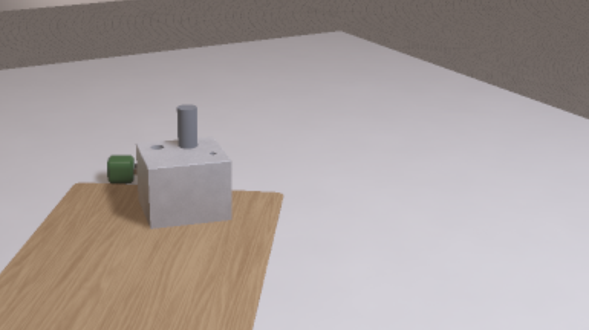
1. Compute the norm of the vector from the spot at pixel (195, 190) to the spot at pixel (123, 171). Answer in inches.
Approximately 4.5 inches
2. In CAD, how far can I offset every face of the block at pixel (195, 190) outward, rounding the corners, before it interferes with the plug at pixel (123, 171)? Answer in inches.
Approximately 1.4 inches
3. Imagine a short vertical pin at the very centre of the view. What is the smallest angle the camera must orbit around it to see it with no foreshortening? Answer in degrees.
Approximately 21°
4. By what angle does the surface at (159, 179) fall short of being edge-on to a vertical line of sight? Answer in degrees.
Approximately 0°
